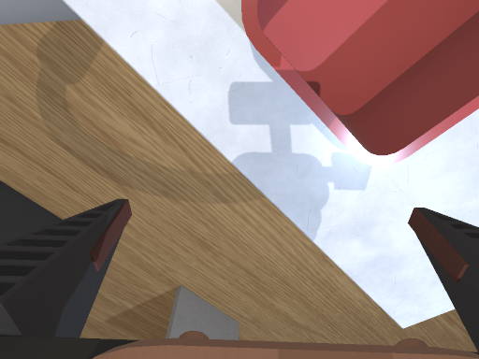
sideways move needed to align with the surface at (330, 183) (inches)?
3.1 inches right.
Which side would I find the surface at (417, 274) on relative to my fingers, left or right?
Right.
pointing line of jaws within 1.3 inches of the surface at (267, 34)
No.
